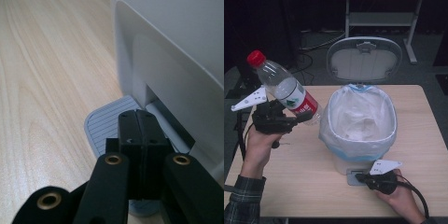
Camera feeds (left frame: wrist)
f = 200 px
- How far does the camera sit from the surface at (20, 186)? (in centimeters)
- Roughly 11.3 centimeters from the viewpoint.
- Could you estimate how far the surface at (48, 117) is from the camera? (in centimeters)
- I'd estimate 14.0 centimeters.
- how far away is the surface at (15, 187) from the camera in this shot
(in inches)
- About 4.4 inches from the camera.
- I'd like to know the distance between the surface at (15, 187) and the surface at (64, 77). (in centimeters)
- The distance is about 8.7 centimeters.
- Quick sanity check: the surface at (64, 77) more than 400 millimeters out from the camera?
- no
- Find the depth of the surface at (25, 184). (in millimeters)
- The camera is 113 millimeters from the surface at (25, 184).
